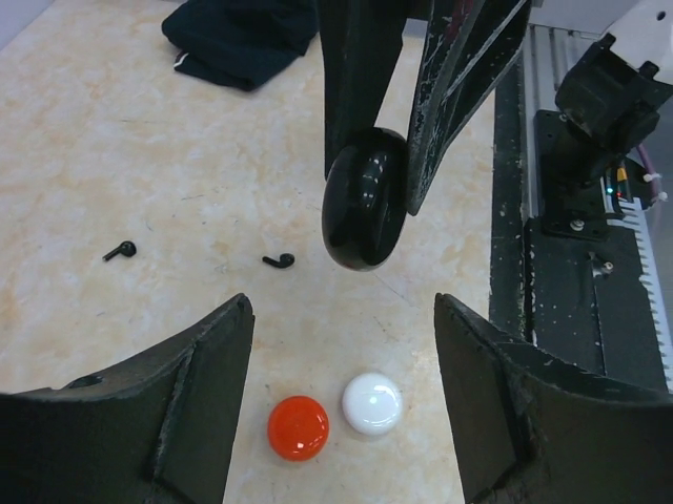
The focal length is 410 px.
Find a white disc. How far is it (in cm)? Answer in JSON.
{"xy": [372, 403], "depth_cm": 33.0}
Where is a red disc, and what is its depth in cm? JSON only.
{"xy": [298, 427], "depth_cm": 32.0}
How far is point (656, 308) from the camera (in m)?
0.398
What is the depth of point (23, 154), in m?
0.483
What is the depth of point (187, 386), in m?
0.088
